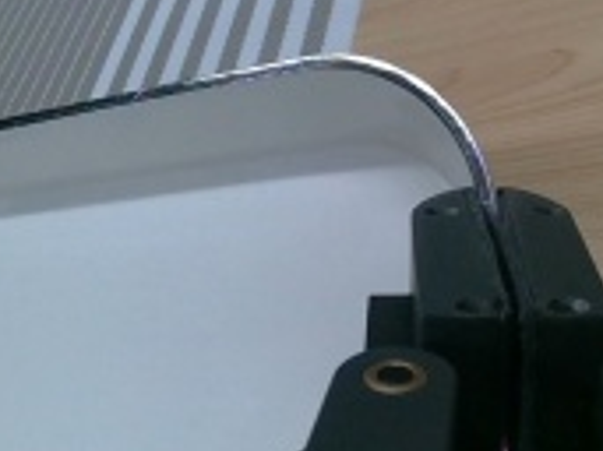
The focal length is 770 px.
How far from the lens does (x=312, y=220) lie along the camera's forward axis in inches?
6.52

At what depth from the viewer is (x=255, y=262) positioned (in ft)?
0.551

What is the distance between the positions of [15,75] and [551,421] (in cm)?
43.1

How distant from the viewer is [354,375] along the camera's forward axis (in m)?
0.070

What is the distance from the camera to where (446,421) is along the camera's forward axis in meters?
0.064

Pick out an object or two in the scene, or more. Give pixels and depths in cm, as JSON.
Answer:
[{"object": "tray", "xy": [79, 315], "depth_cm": 18.3}]

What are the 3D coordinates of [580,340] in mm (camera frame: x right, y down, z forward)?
(28, 11, 73)

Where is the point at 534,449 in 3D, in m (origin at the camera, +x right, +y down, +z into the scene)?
(0.024, 0.023, 0.076)

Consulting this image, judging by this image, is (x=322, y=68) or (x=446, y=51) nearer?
(x=322, y=68)

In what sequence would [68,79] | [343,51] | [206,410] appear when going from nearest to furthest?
[206,410] < [343,51] < [68,79]

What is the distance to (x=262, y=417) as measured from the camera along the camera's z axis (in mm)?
149

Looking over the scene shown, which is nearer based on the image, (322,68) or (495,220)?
(495,220)

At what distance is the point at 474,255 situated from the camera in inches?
3.42

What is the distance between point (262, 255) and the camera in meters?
0.168

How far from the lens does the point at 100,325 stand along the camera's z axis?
180 millimetres

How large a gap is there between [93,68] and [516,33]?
232 millimetres
